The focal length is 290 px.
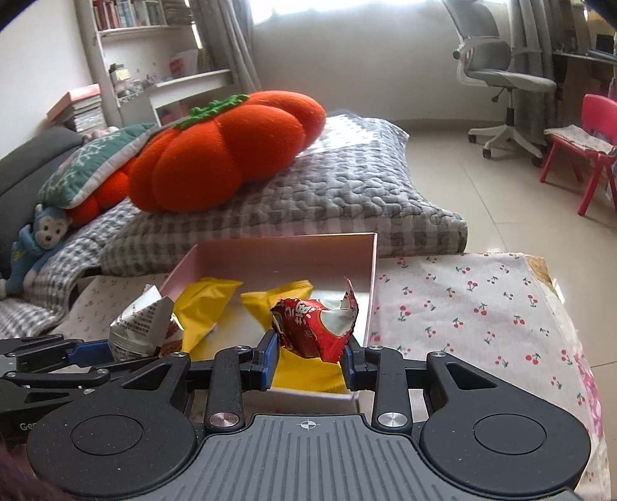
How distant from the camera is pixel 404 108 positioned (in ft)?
5.94

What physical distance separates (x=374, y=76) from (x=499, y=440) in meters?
2.21

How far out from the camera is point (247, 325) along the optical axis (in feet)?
1.03

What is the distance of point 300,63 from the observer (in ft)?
5.63

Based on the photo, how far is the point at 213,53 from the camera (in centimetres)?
168.2

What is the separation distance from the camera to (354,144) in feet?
1.73

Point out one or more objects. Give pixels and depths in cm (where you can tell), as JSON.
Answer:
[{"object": "pink box", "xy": [369, 276]}, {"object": "cherry-print cloth", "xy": [462, 308], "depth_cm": 26.5}]

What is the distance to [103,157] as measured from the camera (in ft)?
1.94

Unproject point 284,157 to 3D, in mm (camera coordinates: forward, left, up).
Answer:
(391, 36, 156)

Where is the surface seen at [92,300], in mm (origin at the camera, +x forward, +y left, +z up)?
(432, 413, -66)

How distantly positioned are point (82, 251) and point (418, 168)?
144.9cm

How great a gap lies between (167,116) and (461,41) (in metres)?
1.81

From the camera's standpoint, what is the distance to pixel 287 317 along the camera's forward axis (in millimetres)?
138

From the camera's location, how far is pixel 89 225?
0.60m

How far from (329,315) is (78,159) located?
825mm

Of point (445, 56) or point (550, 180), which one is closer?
point (550, 180)

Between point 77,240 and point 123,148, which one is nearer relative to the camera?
point 77,240
